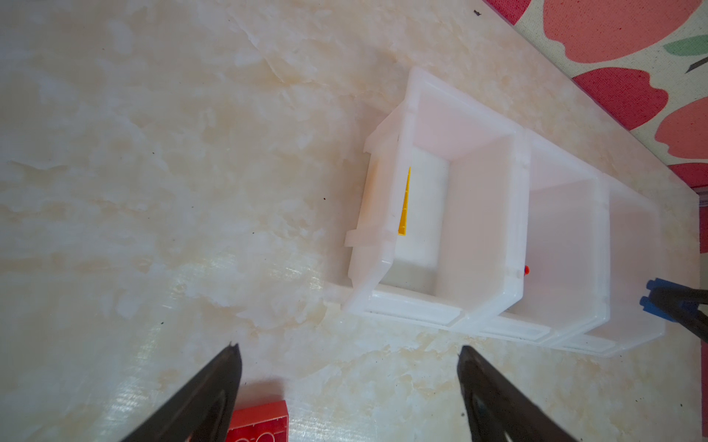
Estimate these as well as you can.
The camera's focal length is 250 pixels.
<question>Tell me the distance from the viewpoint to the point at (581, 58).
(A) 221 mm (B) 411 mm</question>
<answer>(B) 411 mm</answer>
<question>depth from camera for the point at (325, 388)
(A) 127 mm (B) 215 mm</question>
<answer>(B) 215 mm</answer>
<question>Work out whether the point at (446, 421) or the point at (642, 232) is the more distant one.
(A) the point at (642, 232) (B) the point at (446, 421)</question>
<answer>(A) the point at (642, 232)</answer>
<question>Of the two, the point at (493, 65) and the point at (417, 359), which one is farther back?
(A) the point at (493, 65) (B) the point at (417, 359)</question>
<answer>(A) the point at (493, 65)</answer>
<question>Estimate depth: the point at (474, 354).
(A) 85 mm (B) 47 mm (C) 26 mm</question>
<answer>(A) 85 mm</answer>
